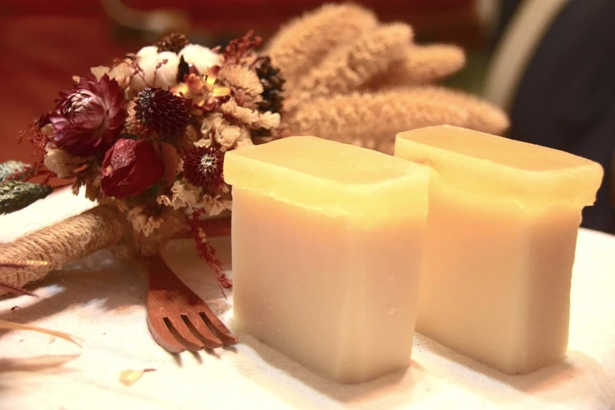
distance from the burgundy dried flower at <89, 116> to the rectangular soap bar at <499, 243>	171 millimetres
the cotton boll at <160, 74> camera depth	454 millimetres
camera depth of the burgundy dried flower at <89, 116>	443 millimetres
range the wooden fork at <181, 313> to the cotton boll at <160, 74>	102 millimetres
